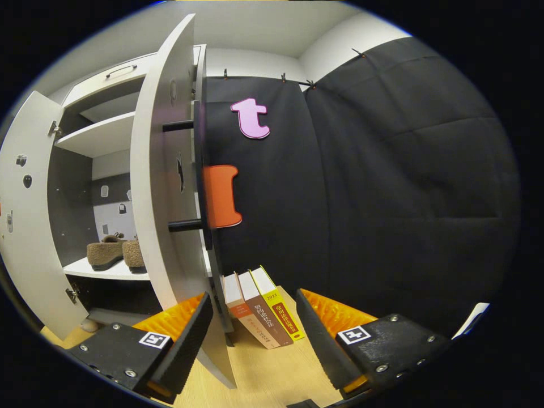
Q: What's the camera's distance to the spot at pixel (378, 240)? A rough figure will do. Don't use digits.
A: seven hundred thirty millimetres
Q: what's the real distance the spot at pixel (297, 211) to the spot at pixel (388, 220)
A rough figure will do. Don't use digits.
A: four hundred sixty-four millimetres
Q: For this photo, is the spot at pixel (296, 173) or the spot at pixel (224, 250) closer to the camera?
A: the spot at pixel (224, 250)
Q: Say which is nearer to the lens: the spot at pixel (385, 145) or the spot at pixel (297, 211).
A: the spot at pixel (385, 145)
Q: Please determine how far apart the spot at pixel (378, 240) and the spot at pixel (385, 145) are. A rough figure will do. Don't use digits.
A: four hundred ninety-four millimetres
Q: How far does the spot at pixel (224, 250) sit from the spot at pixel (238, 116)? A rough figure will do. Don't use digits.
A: eight hundred twenty-one millimetres
